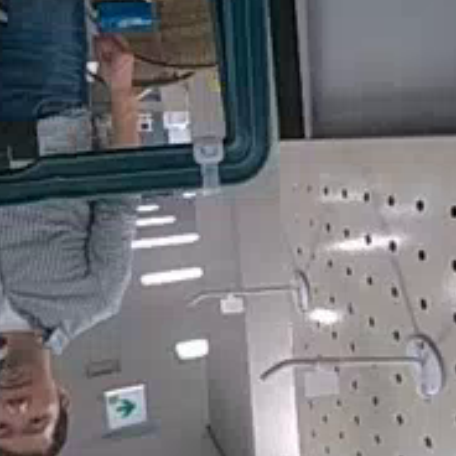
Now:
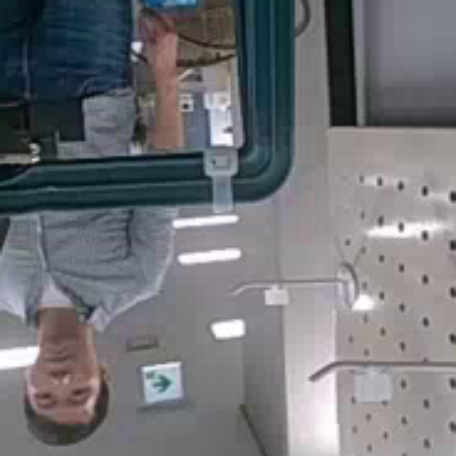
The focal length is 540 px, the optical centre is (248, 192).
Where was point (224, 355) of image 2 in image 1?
[188, 375]
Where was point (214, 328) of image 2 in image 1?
[178, 348]
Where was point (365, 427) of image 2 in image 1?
[322, 430]
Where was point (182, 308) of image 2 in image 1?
[144, 329]
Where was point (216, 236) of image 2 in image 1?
[177, 255]
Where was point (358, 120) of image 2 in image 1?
[305, 133]
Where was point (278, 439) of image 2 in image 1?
[245, 455]
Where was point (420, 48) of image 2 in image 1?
[358, 64]
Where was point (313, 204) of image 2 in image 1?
[272, 219]
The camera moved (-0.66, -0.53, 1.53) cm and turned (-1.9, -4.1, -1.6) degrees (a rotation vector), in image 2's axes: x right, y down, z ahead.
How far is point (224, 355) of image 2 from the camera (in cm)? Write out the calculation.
In image 1: (188, 375)
Lens distortion: small
Corrected for the turn = (188, 375) rotated by (1.9, 4.1, 1.6) degrees = (223, 353)
Parallax in y = 353 - 355 = -2 px, too small to triangulate
Estimated depth ≈ 331.1 cm
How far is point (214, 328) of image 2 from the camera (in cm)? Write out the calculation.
In image 1: (178, 348)
Lens distortion: small
Corrected for the turn = (178, 348) rotated by (1.9, 4.1, 1.6) degrees = (213, 326)
Parallax in y = 326 - 328 = -2 px, too small to triangulate
Estimated depth ≈ 333.3 cm
